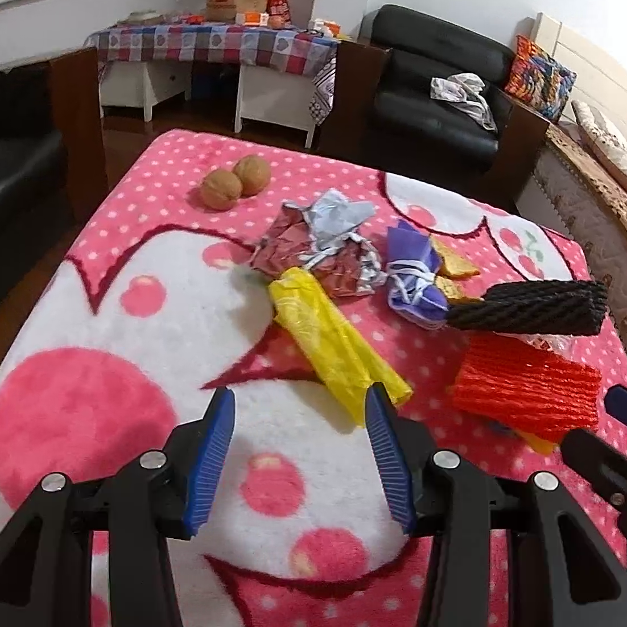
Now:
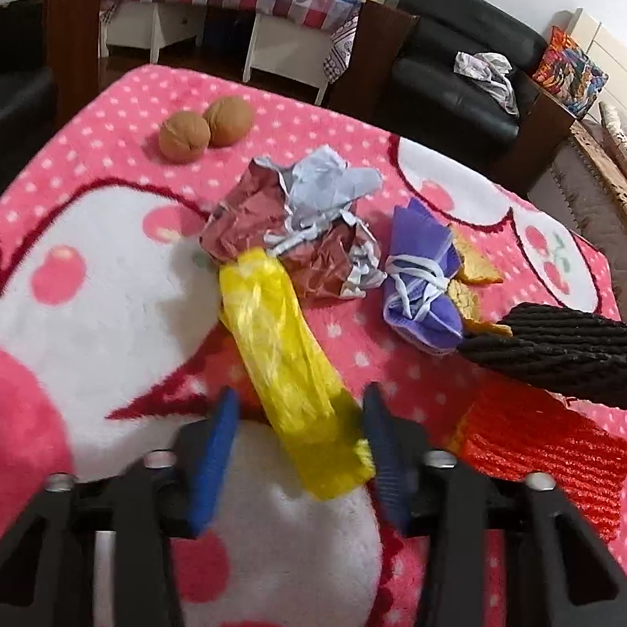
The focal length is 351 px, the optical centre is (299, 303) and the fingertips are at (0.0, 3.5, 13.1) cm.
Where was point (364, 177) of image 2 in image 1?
[362, 208]
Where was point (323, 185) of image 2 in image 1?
[334, 217]
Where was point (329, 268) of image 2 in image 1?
[347, 273]
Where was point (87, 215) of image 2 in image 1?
[157, 253]
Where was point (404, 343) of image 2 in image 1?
[407, 322]
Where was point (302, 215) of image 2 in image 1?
[322, 240]
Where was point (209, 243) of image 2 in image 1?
[261, 263]
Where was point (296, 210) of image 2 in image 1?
[318, 236]
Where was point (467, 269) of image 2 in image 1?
[450, 267]
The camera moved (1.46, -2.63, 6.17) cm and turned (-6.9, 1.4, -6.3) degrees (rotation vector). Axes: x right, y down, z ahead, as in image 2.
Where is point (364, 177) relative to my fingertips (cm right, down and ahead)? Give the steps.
Match in image 1: (362, 208)
Lens distortion: small
Corrected for the turn = (362, 208) rotated by (6.9, -1.4, 6.3) degrees = (368, 169)
Disparity in y = 169 - 177 = -8 px, too small to triangulate
Estimated depth ≈ 16.1 cm
Right of the camera ≈ 3.1 cm
Down from the camera ≈ -6.1 cm
Offset = (right, down, depth) - fingertips = (3.1, -6.1, 16.1) - (0.0, 3.5, 13.1) = (3.1, -9.6, 3.0) cm
Between the fingers? no
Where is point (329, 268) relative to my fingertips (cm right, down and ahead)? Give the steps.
Match in image 1: (347, 273)
Lens distortion: small
Corrected for the turn = (347, 273) rotated by (6.9, -1.4, 6.3) degrees = (344, 235)
Disparity in y = 235 - 268 = -33 px
Pixels from centre = 235 - 303 = -68 px
Depth = (focal length · move down - pixels from centre · move ahead) / disparity = (351 · (-2.63) - (-68) · 6.17) / (-33) = (-923.13 - (-419.56)) / (-33) = -503.57 / (-33) = 15.3 cm
Right of the camera = (x - centre x) · depth / focal length = (329 - 299) · 15.3 / 351 = 1.3 cm
Down from the camera = (y - centre y) · depth / focal length = (268 - 303) · 15.3 / 351 = -1.5 cm
Offset = (right, down, depth) - fingertips = (1.3, -1.5, 15.3) - (0.0, 3.5, 13.1) = (1.3, -5.0, 2.2) cm
Between the fingers? no
